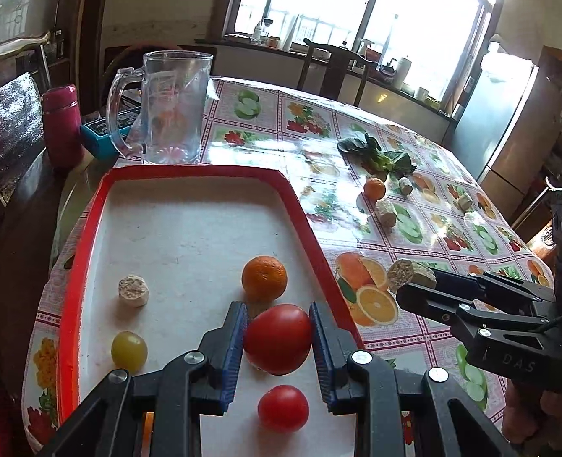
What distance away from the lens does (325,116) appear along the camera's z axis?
0.506 metres

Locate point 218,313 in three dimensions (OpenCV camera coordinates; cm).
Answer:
(-4.8, 6.5, 18.7)

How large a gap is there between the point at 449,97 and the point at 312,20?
1168 millimetres

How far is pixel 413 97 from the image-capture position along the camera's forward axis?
58.76 inches

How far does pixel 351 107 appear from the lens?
57.6 centimetres

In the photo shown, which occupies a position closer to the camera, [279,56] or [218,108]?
[218,108]

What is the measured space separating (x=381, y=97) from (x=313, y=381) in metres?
1.798

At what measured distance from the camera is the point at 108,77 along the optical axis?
1249 millimetres

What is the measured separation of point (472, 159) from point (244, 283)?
1822 mm

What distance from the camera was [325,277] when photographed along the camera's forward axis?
0.216m

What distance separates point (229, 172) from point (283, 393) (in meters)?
0.234

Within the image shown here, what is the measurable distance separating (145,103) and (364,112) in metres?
0.525

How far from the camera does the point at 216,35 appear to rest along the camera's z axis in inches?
48.62

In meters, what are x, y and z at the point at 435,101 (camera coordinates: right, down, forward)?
(1.159, -0.975, 1.525)

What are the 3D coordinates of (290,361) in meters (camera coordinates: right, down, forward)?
(0.004, 0.055, 0.097)

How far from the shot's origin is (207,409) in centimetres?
6.2

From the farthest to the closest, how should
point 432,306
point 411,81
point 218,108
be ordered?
point 411,81 → point 218,108 → point 432,306

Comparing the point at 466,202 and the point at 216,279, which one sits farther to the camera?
the point at 466,202

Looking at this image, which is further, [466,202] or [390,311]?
[466,202]

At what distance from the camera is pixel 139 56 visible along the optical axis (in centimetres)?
121.4

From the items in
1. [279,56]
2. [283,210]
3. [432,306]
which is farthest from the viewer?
[279,56]

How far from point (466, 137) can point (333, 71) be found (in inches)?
41.22

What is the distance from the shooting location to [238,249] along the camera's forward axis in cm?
23.8
